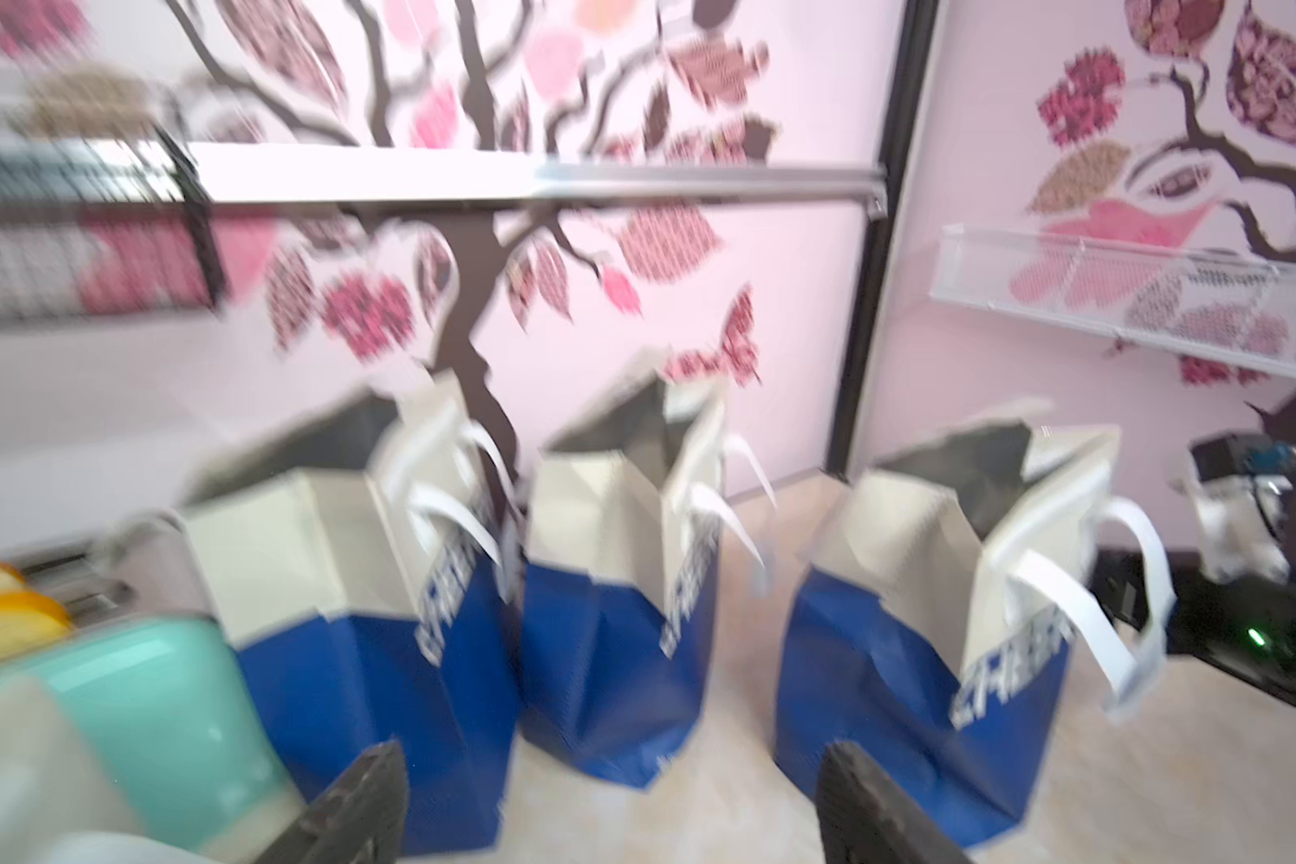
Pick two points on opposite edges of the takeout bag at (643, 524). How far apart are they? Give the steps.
Real span ≈ 29.7 cm
Opposite edges: (557, 756), (698, 380)
Apparent span = sqrt((698 - 557)^2 + (756 - 380)^2) = 402 px
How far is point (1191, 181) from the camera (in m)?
0.545
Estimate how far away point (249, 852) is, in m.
0.372
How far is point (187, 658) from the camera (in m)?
0.323
